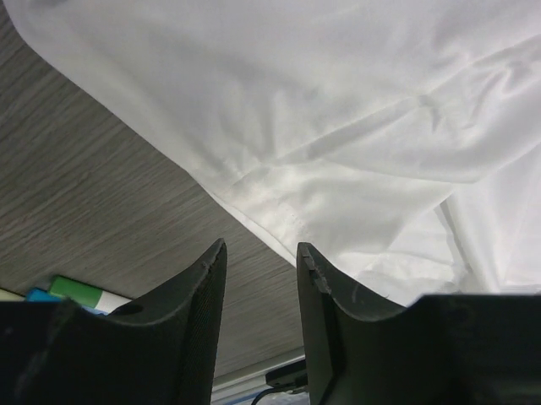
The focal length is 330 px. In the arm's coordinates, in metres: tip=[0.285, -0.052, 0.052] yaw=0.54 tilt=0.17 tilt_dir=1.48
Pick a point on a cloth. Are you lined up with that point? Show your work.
Cloth: at (367, 130)
Spot straight below the gripper: (256, 187)
Error right in the image ~ 0.050 m
Error up in the image ~ 0.040 m
Image right, in the arm's axes = (cos(yaw), sin(yaw)) = (cos(0.54), sin(0.54)) = (0.858, 0.514)
Image up, in the arm's axes = (-sin(yaw), cos(yaw)) = (-0.514, 0.858)
Move = error right * image right + error up * image up = 0.050 * (0.858, 0.514) + 0.040 * (-0.514, 0.858) = (0.022, 0.060) m
New position = tip + move = (0.285, -0.052) + (0.022, 0.060) = (0.307, 0.008) m
Length of the move = sqrt(0.022**2 + 0.060**2) = 0.064 m
Lined up (within 0.02 m)? 0.064 >= 0.02, so no
